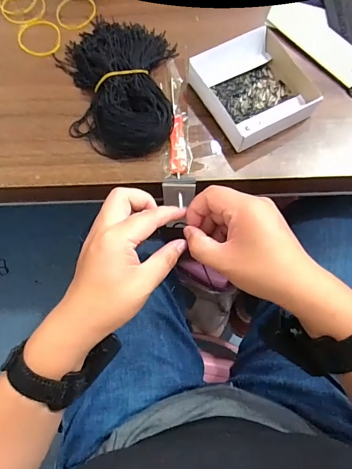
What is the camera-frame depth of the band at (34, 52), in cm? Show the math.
Edges: (17, 38), (61, 38)
Real size parallel to the image plane ≈ 5.0 cm
Size in the image = 61 - 17 = 44 px
Focal length ≈ 350 px
Distance = focal length · real size / size in the image = 350 · 5.0 / 44 = 39.8 cm
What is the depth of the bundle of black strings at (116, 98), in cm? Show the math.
Edges: (113, 21), (113, 159)
Real size parallel to the image plane ≈ 14.4 cm
Size in the image = 159 - 21 = 138 px
Distance = focal length · real size / size in the image = 350 · 14.4 / 138 = 36.5 cm
